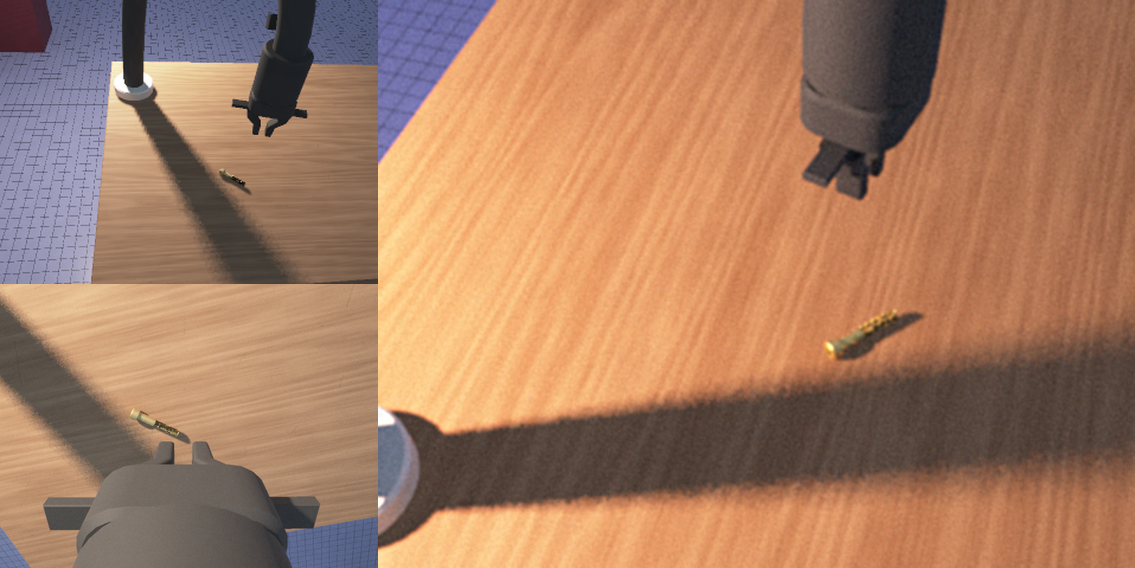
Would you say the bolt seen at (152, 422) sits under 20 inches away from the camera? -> Yes.
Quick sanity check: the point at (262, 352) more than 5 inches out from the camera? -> Yes.
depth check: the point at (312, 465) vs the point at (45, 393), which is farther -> The point at (312, 465).
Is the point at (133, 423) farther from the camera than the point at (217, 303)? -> Yes.
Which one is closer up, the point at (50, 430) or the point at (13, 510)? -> The point at (50, 430).
